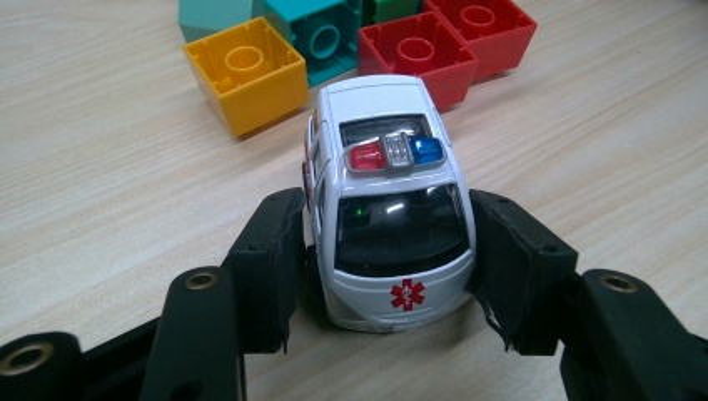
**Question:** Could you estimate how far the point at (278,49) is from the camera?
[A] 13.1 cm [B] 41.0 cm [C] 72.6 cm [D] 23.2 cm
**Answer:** A

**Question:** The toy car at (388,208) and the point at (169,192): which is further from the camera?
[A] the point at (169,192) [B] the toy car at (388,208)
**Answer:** A

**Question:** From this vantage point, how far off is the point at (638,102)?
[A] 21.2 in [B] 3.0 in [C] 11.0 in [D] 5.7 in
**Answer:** D

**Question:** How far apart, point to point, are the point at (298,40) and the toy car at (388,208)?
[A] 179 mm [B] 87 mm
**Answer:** B

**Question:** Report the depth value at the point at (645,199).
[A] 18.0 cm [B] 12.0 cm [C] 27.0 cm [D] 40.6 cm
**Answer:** B

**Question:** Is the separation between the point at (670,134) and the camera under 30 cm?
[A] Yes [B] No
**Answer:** A

